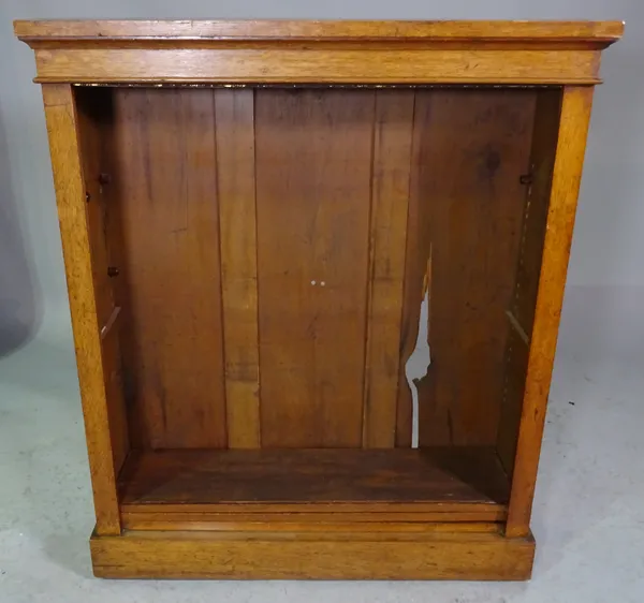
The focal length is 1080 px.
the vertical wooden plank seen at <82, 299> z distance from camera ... 2.080 meters
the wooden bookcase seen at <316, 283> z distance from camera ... 2.462 meters
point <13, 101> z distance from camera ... 3.097 meters
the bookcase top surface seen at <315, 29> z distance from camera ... 1.904 meters
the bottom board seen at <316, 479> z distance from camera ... 2.441 meters
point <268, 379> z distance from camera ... 2.543 meters
